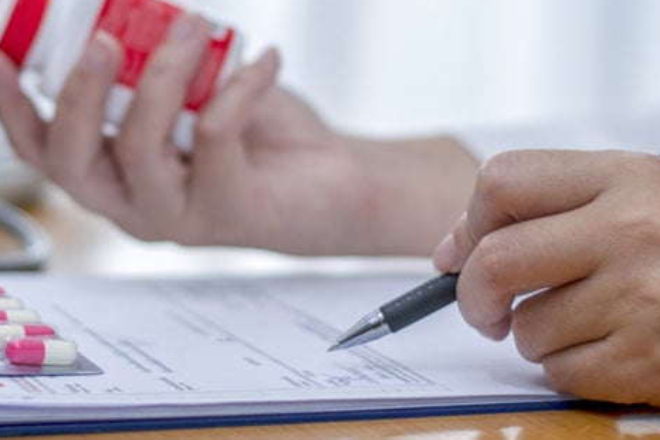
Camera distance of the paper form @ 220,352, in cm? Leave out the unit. 69.4
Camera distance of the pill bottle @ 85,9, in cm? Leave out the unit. 79.3
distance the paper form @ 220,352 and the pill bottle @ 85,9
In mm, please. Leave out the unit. 162
